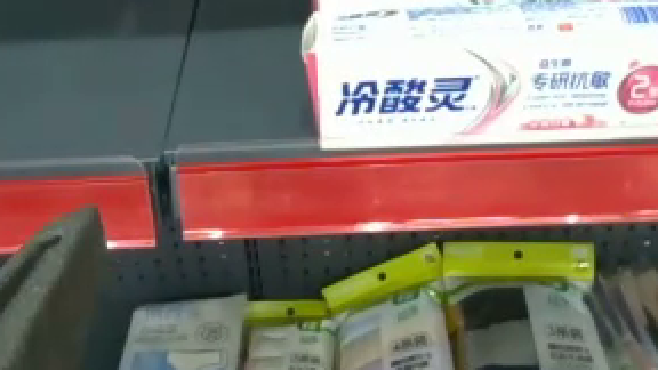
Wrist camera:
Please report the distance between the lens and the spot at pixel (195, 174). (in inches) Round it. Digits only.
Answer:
15
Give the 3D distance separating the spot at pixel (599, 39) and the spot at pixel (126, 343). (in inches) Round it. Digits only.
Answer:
23
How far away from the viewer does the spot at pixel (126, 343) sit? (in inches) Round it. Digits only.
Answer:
30
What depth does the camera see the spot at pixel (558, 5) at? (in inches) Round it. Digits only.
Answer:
15
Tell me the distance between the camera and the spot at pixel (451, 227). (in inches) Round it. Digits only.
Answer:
15
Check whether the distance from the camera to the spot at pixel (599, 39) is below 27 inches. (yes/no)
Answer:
yes
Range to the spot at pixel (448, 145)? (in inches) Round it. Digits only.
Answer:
15
